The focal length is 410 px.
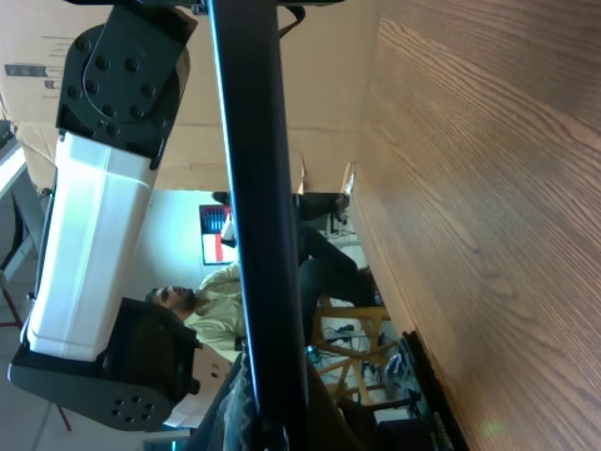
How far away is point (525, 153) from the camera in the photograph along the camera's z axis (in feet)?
1.219

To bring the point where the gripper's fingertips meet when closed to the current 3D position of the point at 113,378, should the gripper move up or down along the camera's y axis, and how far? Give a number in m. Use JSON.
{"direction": "down", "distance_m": 0.081}

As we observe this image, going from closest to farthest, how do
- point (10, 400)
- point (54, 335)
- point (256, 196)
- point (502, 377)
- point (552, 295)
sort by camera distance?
point (256, 196), point (54, 335), point (552, 295), point (502, 377), point (10, 400)

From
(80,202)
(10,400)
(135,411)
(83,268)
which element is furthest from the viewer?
(10,400)

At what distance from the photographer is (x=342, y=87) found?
2.682 feet

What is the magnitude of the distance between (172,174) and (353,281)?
1.682m

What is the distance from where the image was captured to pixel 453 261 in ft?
1.636

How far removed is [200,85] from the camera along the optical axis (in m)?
0.786

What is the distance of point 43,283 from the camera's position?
0.258 metres

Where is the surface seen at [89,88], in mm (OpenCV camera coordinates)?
(-106, -69, 199)

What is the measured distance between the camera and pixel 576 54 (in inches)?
12.36

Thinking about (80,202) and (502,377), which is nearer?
(80,202)

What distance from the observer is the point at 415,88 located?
59.5 cm

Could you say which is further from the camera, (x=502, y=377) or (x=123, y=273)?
(x=502, y=377)

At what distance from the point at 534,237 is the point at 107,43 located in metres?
0.358

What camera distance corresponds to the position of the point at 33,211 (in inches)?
145.24

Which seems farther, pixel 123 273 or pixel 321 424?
pixel 123 273

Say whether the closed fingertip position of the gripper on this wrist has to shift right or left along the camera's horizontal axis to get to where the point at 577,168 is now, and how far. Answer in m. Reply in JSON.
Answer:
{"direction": "right", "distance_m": 0.215}

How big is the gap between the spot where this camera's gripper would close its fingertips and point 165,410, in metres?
0.270

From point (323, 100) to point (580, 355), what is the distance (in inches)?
25.38

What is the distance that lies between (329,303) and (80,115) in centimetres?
242.5

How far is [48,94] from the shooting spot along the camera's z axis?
74.7 centimetres

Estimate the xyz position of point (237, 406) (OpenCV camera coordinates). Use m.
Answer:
(-0.011, 0.030, 0.067)

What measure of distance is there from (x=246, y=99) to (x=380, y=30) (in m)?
0.765

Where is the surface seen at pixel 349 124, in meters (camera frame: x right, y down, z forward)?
(0.104, -0.213, 0.865)

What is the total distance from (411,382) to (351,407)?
0.421 ft

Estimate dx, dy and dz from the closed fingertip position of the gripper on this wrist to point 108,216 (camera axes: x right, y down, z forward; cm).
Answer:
(-11.1, -4.0, 14.3)
